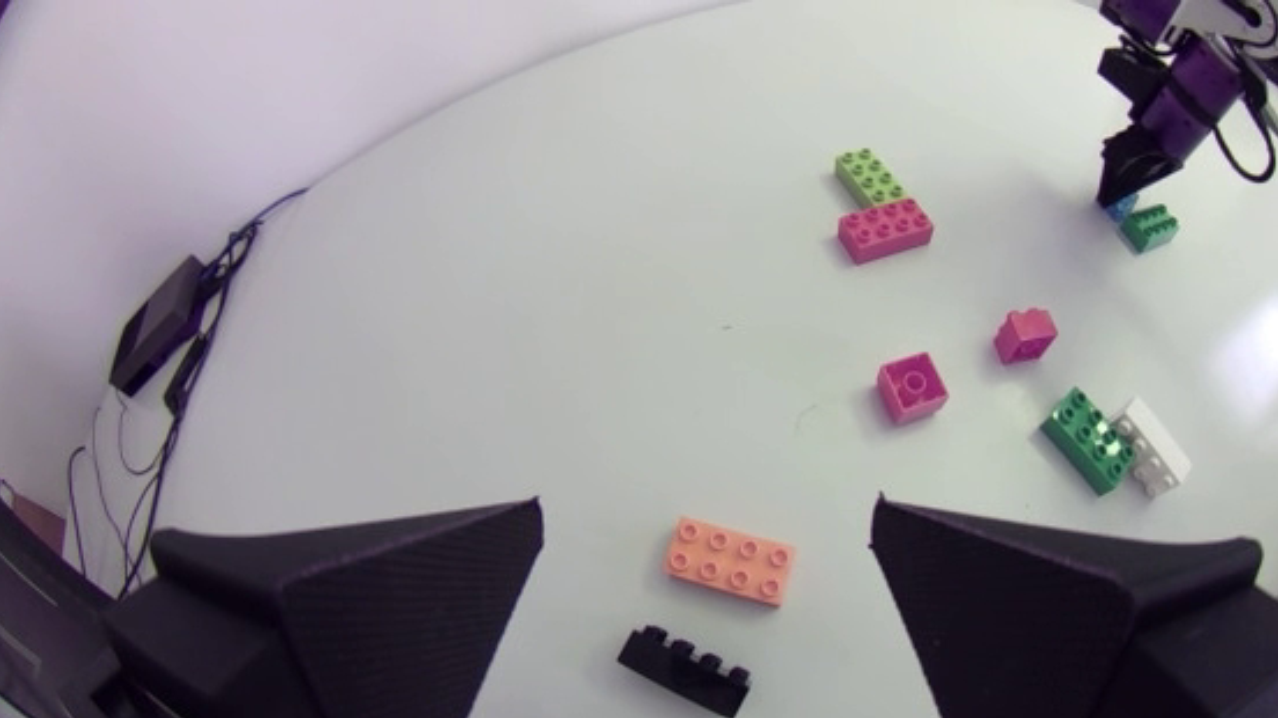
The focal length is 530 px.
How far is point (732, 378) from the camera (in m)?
0.323
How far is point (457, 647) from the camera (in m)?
0.072
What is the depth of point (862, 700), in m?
0.227
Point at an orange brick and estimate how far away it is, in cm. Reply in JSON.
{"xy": [739, 563], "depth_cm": 25.2}
